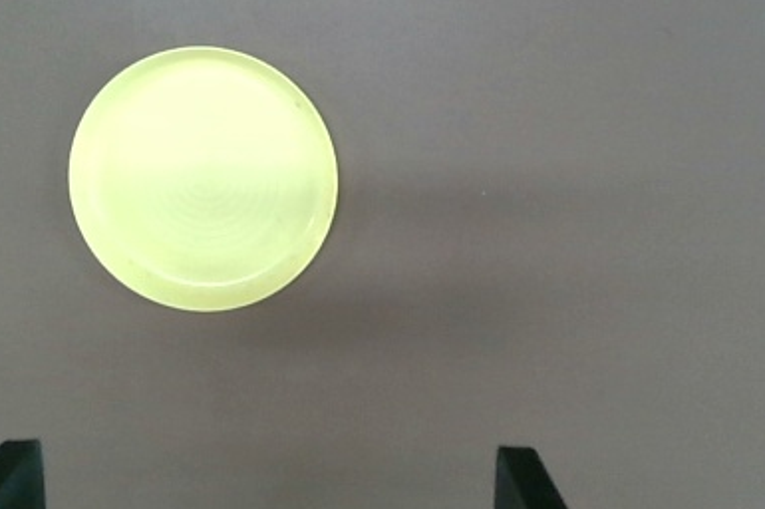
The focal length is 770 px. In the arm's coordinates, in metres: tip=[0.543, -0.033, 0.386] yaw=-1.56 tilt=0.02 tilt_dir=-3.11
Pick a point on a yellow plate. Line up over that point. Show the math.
Yellow plate: at (203, 179)
Spot straight below the gripper: (306, 190)
Gap right in the picture ≈ -0.072 m
Gap up in the picture ≈ 0.008 m
Picture right, in the arm's axes = (cos(yaw), sin(yaw)) = (cos(-1.56), sin(-1.56)) = (0.011, -1.000)
Picture up, in the arm's axes = (-sin(yaw), cos(yaw)) = (1.000, 0.011)
Move = gap right * picture right + gap up * picture up = -0.072 * (0.011, -1.000) + 0.008 * (1.000, 0.011) = (0.007, 0.072) m
Goal = tip + move = (0.543, -0.033) + (0.007, 0.072) = (0.550, 0.039) m
Distance to move = sqrt(0.007^2 + 0.072^2) = 0.072 m
Lined up to begin with (within 0.02 m)? 0.072 >= 0.02, so no
